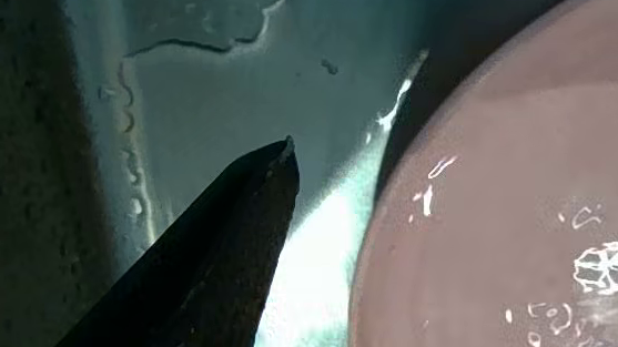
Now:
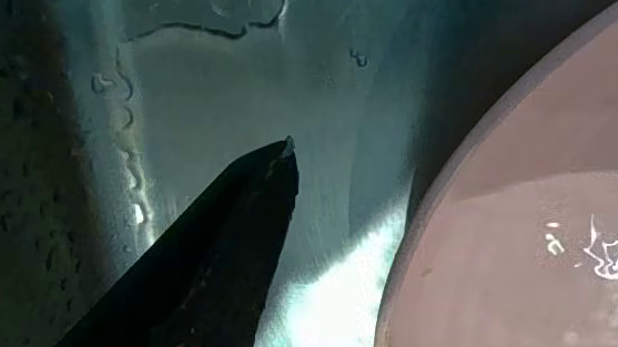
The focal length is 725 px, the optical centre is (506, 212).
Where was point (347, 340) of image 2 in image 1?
[323, 317]
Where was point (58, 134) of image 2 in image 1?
[70, 136]
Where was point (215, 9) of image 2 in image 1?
[206, 27]
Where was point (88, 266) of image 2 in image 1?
[94, 254]
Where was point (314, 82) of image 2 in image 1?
[292, 88]
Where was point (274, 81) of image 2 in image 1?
[257, 88]
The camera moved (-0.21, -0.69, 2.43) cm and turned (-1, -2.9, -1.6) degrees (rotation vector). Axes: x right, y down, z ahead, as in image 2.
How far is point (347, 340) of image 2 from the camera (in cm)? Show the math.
Same point in image 1: (323, 317)
Lens distortion: small
Without the rotation = (323, 317) rotated by (1, 2.9, 1.6) degrees = (359, 298)
Disparity in y = 298 − 340 = -42 px
Pixels from centre = 298 − 212 = 86 px
Depth = (focal length × move down − pixels from centre × move ahead) / disparity = (725 × (-0.69) − 86 × 2.43) / (-42) = (-500.25 − 208.98) / (-42) = -709.23 / (-42) = 16.9 cm
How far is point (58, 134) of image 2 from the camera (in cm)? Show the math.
Same point in image 1: (70, 136)
Lens distortion: too large to triangulate
Estimated depth ≈ 12.6 cm
